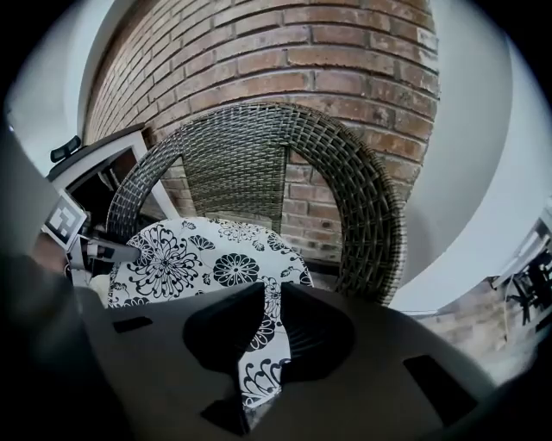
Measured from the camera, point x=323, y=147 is 17.4 cm away.
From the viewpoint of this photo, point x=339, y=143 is 15.3 cm away.
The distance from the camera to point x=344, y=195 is 15.9 cm.
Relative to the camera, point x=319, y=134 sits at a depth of 17.4 cm.
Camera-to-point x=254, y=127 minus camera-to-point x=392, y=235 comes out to 14.7 cm.
